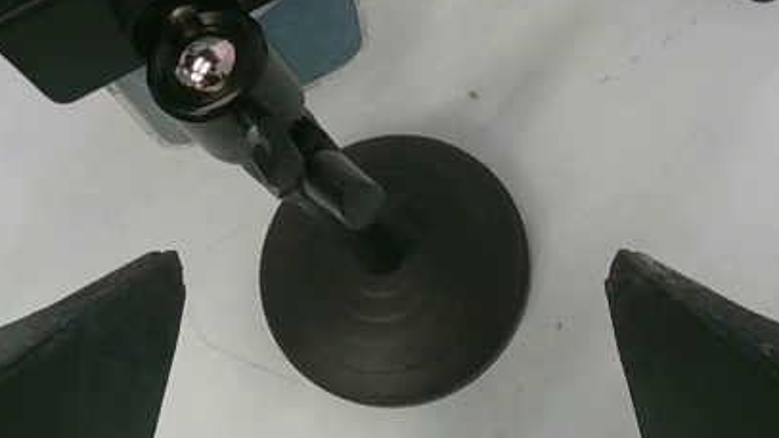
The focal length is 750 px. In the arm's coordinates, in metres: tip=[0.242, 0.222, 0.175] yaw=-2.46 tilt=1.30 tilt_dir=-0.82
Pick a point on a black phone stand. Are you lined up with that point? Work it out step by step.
Black phone stand: pixel (393, 272)
Where the gripper would land if it went straight down: (491, 381)
Gap right in the picture ≈ -0.036 m
Gap up in the picture ≈ 0.043 m
Picture right, in the arm's axes = (cos(yaw), sin(yaw)) = (cos(-2.46), sin(-2.46)) = (-0.777, -0.630)
Picture up, in the arm's axes = (-sin(yaw), cos(yaw)) = (0.630, -0.777)
Move = gap right · picture right + gap up · picture up = -0.036 · (-0.777, -0.630) + 0.043 · (0.630, -0.777) = (0.055, -0.011) m
Target = tip + move = (0.242, 0.222) + (0.055, -0.011) = (0.297, 0.211) m
Length of the move = √(0.055² + (-0.011)²) = 0.056 m
Lined up (within 0.02 m)? 0.056 ≥ 0.02, so no
